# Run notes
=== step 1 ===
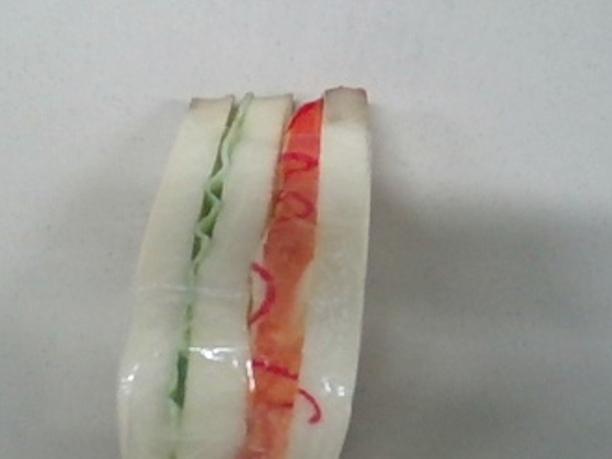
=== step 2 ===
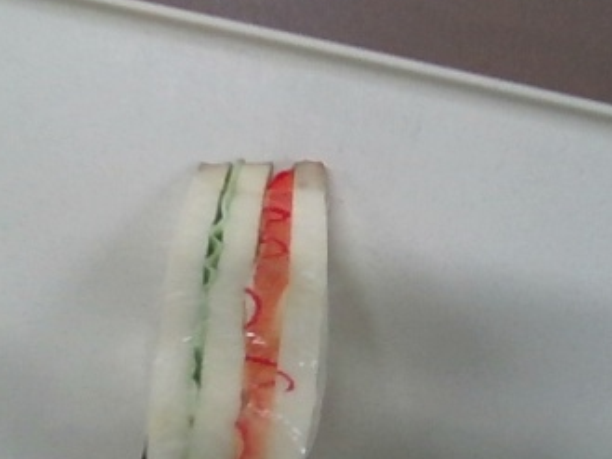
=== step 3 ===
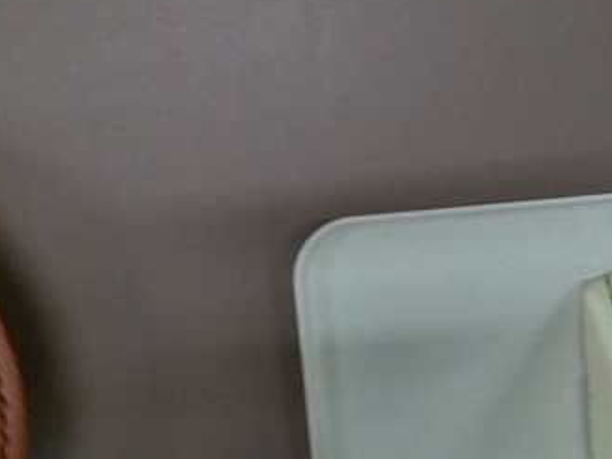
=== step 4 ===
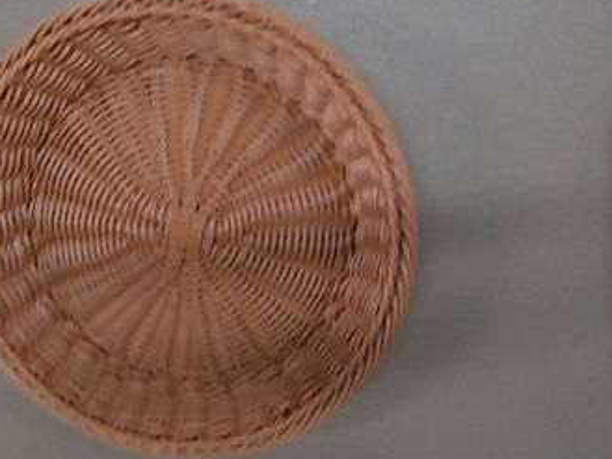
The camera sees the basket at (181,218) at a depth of 480 millimeters.
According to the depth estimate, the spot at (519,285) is 492 millimeters from the camera.
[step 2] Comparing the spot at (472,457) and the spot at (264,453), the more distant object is the spot at (472,457).
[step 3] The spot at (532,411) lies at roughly 413 millimeters from the camera.
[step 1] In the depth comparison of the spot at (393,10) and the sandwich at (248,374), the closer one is the sandwich at (248,374).
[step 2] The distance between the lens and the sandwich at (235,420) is 197 millimeters.
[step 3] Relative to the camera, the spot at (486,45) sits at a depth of 380 millimeters.
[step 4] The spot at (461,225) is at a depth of 486 millimeters.
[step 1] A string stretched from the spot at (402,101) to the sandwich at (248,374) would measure 98 millimeters.
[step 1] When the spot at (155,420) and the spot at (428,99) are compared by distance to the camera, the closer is the spot at (155,420).
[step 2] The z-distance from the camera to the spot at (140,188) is 267 millimeters.
